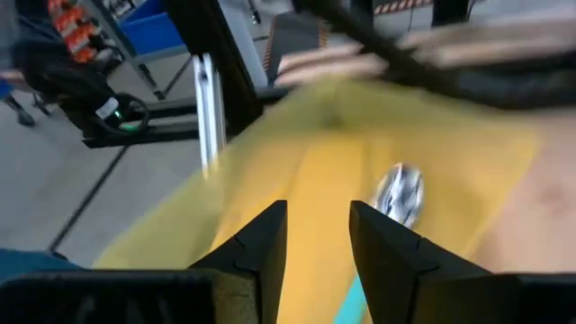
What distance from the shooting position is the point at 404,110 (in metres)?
0.237

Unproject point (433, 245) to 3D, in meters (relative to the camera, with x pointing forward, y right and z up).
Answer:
(0.071, 0.034, -0.020)

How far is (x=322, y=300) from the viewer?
0.668 ft

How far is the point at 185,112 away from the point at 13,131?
305.5 centimetres

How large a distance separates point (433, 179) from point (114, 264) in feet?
0.833

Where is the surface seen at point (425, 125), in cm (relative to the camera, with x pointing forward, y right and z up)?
(23.0, 10.6, 3.0)

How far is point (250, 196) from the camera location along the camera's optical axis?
0.278 m

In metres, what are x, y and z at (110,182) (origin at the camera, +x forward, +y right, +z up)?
(1.681, -1.056, -0.110)

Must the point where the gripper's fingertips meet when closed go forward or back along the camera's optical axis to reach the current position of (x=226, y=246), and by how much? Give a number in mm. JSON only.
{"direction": "back", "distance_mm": 39}

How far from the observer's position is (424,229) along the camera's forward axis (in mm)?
217

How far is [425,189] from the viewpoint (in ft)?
0.792

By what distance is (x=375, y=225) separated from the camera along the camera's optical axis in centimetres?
8.3

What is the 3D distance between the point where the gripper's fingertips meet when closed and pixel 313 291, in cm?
12.5

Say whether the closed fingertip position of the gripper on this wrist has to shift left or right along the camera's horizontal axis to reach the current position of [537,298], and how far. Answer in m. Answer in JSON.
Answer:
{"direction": "right", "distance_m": 0.019}

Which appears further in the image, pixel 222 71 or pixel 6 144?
pixel 6 144

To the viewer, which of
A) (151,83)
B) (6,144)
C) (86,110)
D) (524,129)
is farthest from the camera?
(6,144)

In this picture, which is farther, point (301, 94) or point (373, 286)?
point (301, 94)

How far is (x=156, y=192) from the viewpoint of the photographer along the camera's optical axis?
4.988ft

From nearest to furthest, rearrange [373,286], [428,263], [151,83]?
[428,263] → [373,286] → [151,83]

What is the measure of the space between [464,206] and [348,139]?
12.3 centimetres

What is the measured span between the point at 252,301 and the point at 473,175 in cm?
23.5

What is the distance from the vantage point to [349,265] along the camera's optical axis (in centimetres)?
21.6

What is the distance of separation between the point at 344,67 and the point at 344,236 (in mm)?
226

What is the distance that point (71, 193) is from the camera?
1.703m

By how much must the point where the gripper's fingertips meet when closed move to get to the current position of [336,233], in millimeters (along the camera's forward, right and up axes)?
(127, 25, -38)

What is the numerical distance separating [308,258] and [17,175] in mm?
2614

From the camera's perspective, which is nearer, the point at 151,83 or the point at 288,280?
the point at 288,280
